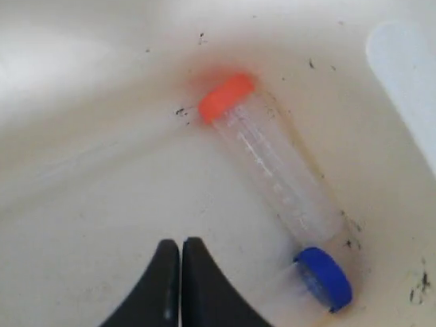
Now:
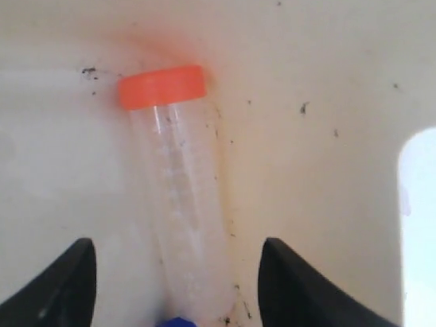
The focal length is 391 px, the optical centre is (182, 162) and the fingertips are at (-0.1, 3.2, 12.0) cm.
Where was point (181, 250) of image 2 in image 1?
[283, 196]
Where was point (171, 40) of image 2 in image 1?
[220, 68]
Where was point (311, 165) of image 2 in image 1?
[336, 97]
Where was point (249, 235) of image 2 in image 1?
[335, 171]
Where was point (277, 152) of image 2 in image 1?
[315, 101]
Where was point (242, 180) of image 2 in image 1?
[308, 133]
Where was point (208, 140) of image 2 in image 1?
[273, 118]
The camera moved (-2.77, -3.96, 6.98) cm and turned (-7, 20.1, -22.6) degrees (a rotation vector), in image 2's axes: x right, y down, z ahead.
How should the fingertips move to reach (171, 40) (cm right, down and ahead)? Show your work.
Same point in image 1: (220, 68)
Lens distortion: small
With the camera's turn undone = (220, 68) rotated by (7, -20.1, 22.6) degrees = (128, 11)
Parallax in x = 128 - 171 = -43 px
Pixels from centre = 128 - 182 = -54 px
Depth = (focal length × move right - pixels from centre × move ahead) / parallax = (391 × (-2.77) - (-54) × 6.98) / (-43) = (-1083.07 - (-376.92)) / (-43) = -706.15 / (-43) = 16.4 cm
Right of the camera = (x - centre x) × depth / focal length = (171 - 182) × 16.4 / 391 = -0.5 cm
Down from the camera = (y - centre y) × depth / focal length = (40 - 162) × 16.4 / 391 = -5.1 cm
From the fingertips = (right, down, depth) - fingertips = (-0.5, -5.1, 16.4) - (-0.1, 3.2, 12.0) = (-0.4, -8.3, 4.4) cm
Between the fingers? no
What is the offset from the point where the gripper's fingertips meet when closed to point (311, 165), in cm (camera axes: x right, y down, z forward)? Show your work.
Same point in image 1: (336, 97)
Lens distortion: small
With the camera's turn undone = (336, 97) rotated by (7, -20.1, 22.6) degrees = (217, 90)
Parallax in x = 217 - 311 = -94 px
Pixels from centre = 217 - 182 = 35 px
Depth = (focal length × move right - pixels from centre × move ahead) / parallax = (391 × (-2.77) - 35 × 6.98) / (-94) = (-1083.07 - 244.3) / (-94) = -1327.37 / (-94) = 14.1 cm
Right of the camera = (x - centre x) × depth / focal length = (311 - 182) × 14.1 / 391 = 4.7 cm
Down from the camera = (y - centre y) × depth / focal length = (165 - 162) × 14.1 / 391 = 0.1 cm
From the fingertips = (right, down, depth) - fingertips = (4.7, 0.1, 14.1) - (-0.1, 3.2, 12.0) = (4.8, -3.1, 2.1) cm
Between the fingers? no
